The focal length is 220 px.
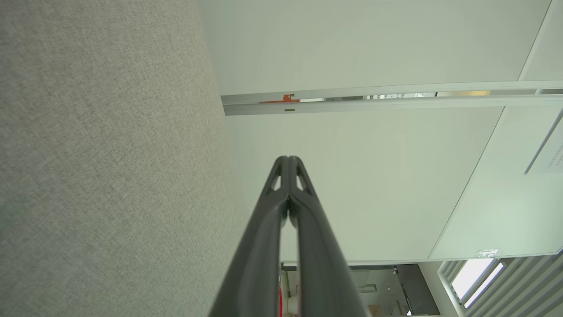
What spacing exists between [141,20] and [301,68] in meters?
0.529

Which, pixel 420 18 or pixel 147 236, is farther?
pixel 420 18

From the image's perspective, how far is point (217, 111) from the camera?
0.391m

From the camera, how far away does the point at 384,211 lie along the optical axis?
0.973 m

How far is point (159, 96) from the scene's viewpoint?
22.4 centimetres

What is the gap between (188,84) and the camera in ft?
0.935

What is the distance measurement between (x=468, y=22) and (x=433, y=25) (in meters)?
0.093

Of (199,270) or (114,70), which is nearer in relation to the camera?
(114,70)

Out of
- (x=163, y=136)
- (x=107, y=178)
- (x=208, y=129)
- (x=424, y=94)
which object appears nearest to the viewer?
(x=107, y=178)

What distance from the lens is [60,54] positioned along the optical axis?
0.423 ft

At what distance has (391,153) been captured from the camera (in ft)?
2.654

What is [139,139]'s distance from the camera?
0.640ft

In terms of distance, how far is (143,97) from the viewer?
20.1 cm

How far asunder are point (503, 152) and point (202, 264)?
103.8 centimetres

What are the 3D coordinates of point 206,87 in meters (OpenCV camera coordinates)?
(-0.120, -0.104, 0.345)

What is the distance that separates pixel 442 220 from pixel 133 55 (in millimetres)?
1245

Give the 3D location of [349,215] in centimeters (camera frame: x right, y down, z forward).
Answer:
(32.3, 30.1, 100.7)

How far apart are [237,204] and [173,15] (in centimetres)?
36.0

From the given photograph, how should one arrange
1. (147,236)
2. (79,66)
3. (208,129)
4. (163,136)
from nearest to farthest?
(79,66)
(147,236)
(163,136)
(208,129)

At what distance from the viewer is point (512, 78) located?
618 mm

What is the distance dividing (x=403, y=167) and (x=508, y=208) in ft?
1.790

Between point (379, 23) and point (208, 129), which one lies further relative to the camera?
point (379, 23)

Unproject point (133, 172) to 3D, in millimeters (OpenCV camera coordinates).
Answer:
(-131, 19, 186)
